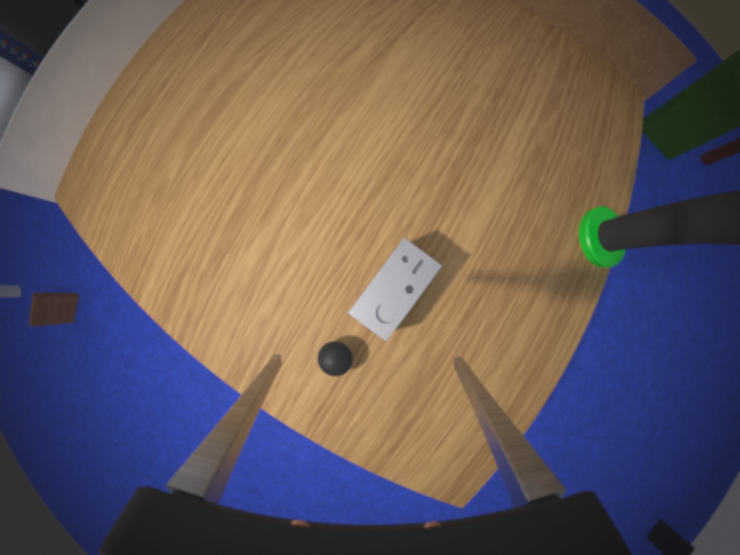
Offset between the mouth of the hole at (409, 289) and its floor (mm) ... 11
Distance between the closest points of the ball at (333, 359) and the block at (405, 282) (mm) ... 38
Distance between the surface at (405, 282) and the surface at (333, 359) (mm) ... 117
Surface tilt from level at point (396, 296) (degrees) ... 1
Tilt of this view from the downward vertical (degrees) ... 4
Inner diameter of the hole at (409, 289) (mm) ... 9
